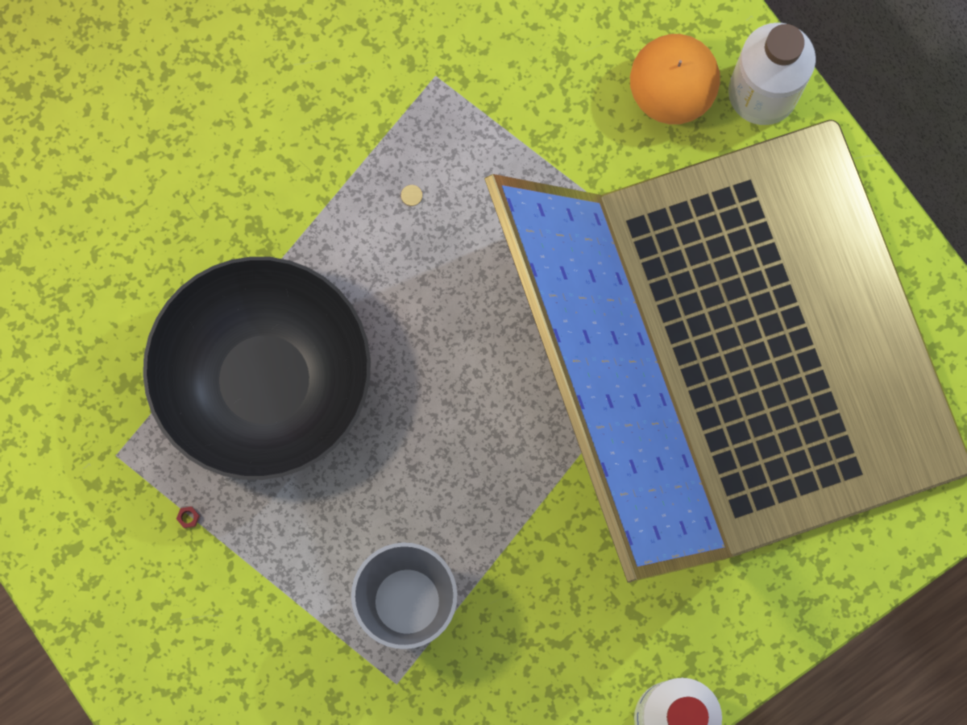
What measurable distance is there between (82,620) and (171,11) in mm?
521

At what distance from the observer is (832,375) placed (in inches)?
63.84

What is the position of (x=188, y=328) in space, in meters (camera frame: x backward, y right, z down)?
(-1.612, -0.240, -0.028)

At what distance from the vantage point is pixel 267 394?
1.624m

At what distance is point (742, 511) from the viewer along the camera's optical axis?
1.599 metres

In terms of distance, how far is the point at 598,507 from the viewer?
1.613m

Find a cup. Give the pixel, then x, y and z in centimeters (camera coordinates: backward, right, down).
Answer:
[404,595], at (-159.4, -6.4, 18.8)

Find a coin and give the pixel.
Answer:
(411, 195)

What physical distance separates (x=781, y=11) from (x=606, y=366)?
746 mm

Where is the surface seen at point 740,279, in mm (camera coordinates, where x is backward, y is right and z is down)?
(-1636, 213, -69)

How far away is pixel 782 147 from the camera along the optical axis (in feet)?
5.438

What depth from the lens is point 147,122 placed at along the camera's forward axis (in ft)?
5.484

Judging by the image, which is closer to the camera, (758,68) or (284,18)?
(758,68)

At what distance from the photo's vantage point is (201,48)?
5.524 feet

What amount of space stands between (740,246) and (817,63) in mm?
549

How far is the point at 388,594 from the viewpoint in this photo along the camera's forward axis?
62.77 inches

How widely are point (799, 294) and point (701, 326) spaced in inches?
3.41
